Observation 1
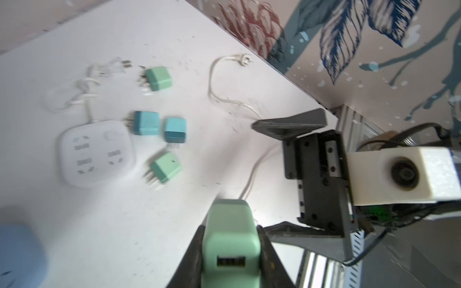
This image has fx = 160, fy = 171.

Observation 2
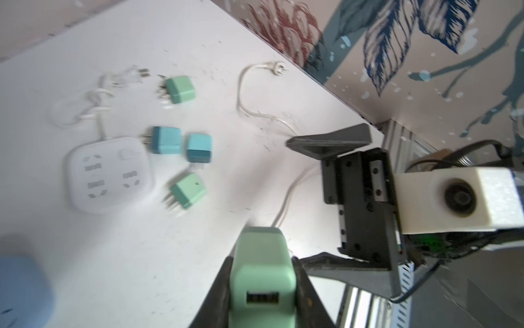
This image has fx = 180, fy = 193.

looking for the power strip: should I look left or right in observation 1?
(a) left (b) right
(a)
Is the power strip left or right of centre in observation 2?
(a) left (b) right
(a)
